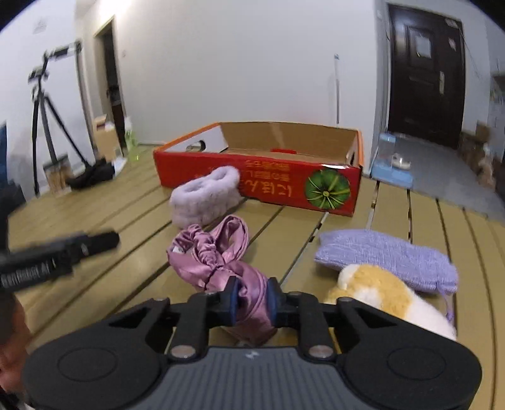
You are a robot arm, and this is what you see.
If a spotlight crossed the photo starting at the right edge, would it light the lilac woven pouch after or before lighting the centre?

before

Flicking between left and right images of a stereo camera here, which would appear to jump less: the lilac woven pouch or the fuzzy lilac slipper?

the fuzzy lilac slipper

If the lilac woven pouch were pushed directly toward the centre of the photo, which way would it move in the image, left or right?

left

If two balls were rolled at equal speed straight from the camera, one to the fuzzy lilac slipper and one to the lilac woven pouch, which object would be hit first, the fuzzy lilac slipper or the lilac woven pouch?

the lilac woven pouch

